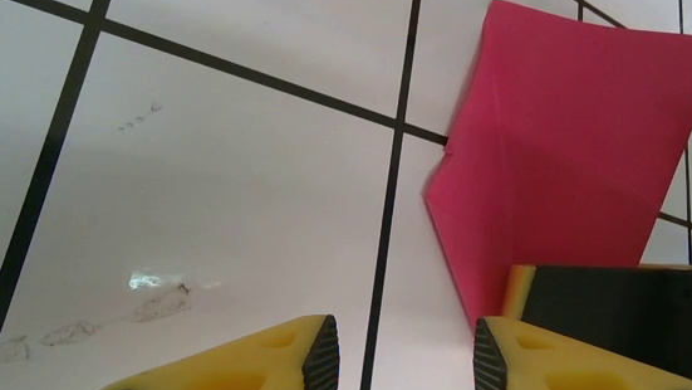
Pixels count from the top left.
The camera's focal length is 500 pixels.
Operator: Could you estimate how far the paper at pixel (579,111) is from the camera?
Robot: 9.2 in
Operator: can u tell if the paper is left or right of gripper
Robot: right
